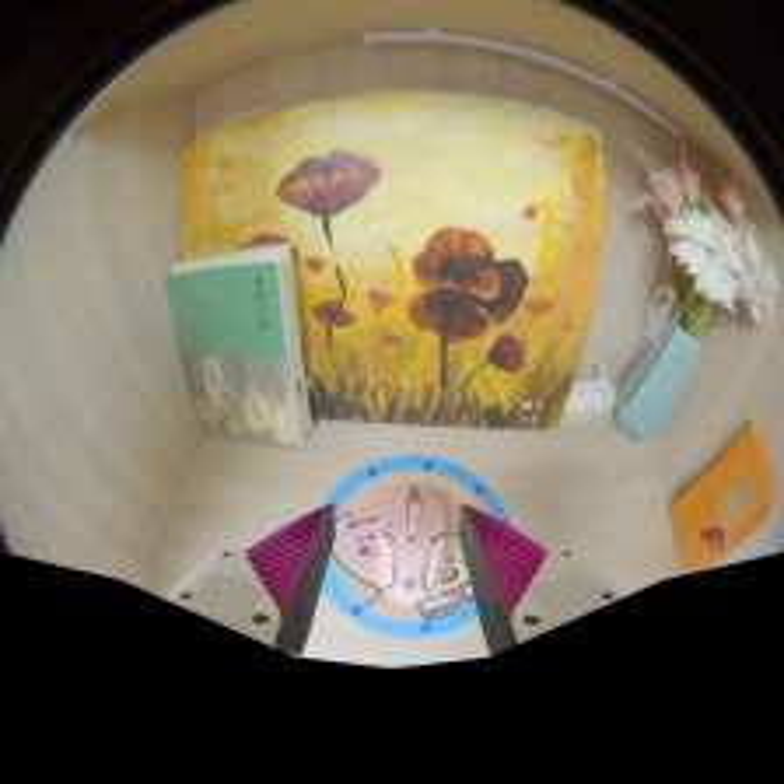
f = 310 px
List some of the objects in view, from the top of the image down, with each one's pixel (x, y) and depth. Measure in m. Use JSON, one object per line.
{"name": "poppy flower painting", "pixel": [449, 246], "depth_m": 0.273}
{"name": "green book", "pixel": [232, 313], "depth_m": 0.289}
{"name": "white power strip", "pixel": [593, 390], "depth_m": 0.410}
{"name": "round blue mouse pad", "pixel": [358, 498], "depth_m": 0.333}
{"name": "pink computer mouse", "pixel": [411, 533], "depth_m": 0.267}

